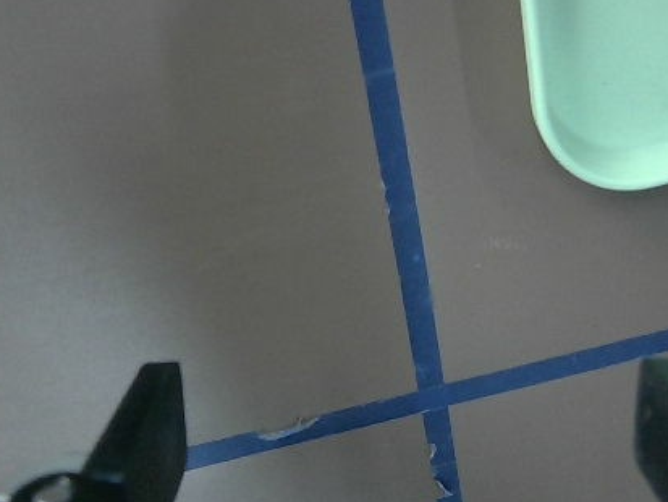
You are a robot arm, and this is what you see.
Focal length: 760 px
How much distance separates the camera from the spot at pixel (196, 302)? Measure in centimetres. 25.0 cm.
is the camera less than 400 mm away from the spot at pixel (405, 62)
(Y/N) Y.
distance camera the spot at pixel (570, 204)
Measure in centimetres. 25.2 cm.
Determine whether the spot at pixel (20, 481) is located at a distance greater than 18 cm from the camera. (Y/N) Y.
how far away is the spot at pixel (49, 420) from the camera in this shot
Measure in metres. 0.261 m.
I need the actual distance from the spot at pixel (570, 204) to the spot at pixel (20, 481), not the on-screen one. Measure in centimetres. 21.1 cm.
